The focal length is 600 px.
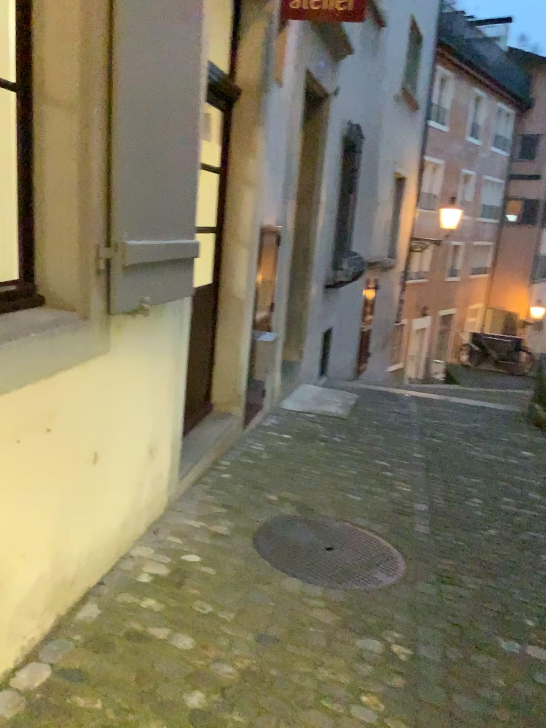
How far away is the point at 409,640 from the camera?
2158 mm

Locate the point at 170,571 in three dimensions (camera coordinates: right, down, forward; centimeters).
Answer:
(-40, 86, 240)

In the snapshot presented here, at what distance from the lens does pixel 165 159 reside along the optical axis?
209cm

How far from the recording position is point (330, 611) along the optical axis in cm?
227

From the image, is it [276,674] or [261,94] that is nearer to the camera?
[276,674]

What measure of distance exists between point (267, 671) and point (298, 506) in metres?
1.39

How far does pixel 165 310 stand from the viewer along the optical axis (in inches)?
106

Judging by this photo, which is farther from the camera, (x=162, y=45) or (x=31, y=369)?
(x=162, y=45)

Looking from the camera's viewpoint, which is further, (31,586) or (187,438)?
(187,438)

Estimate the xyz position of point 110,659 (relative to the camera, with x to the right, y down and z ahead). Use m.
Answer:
(-0.50, 0.94, 1.85)

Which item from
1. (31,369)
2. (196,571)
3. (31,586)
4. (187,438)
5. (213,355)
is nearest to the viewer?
(31,369)

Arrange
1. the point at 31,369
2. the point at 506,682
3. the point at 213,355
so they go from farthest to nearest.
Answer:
the point at 213,355 → the point at 506,682 → the point at 31,369

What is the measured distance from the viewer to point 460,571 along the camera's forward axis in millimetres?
2756

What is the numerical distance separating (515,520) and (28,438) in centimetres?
284

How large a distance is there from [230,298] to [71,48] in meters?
2.36

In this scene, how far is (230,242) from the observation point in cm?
402

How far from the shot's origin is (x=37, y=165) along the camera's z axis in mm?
1841

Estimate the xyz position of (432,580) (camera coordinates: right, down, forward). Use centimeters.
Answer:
(71, 99, 264)

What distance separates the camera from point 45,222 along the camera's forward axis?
187cm

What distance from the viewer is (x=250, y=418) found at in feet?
14.1

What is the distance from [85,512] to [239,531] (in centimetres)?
94

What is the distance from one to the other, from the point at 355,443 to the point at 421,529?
4.75 ft

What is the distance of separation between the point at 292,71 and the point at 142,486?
10.6 ft
